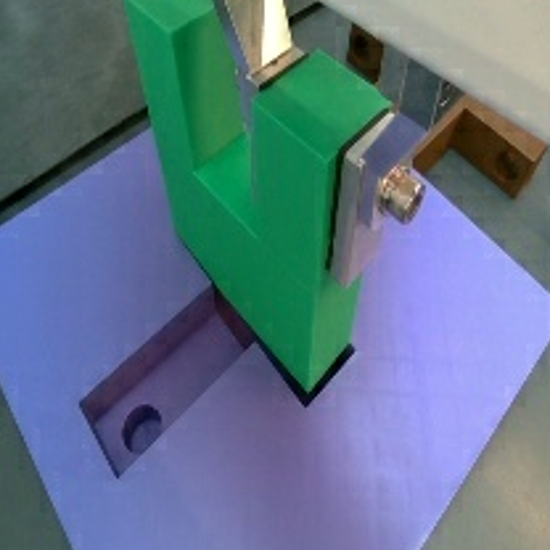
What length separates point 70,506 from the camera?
0.163 meters

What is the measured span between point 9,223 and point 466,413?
24.6cm

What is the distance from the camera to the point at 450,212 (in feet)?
0.784

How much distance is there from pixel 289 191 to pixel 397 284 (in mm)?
108

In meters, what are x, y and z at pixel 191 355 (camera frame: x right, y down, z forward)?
(-0.044, 0.032, 0.219)

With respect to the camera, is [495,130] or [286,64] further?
[495,130]

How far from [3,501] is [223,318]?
135mm

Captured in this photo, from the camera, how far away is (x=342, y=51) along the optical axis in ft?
1.328

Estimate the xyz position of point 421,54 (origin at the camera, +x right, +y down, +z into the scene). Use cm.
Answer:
(2.5, -2.9, 7.2)

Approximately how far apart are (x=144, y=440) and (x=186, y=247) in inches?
3.07

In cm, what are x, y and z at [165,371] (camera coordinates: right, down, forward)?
(-5.7, 3.8, 21.4)

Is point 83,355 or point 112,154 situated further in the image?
point 112,154

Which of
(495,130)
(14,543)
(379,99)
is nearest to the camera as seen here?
(379,99)

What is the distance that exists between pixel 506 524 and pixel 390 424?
0.307 feet

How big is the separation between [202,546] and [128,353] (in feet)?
0.248

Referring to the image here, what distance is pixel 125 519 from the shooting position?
162mm

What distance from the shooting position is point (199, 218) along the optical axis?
0.628 feet

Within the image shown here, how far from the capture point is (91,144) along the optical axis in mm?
336

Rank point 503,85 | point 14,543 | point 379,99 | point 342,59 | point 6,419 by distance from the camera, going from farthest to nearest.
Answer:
point 342,59 > point 6,419 > point 14,543 > point 379,99 > point 503,85

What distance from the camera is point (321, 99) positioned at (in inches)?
4.90

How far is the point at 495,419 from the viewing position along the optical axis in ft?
0.599

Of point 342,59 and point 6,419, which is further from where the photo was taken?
point 342,59

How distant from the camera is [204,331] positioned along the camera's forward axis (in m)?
0.225
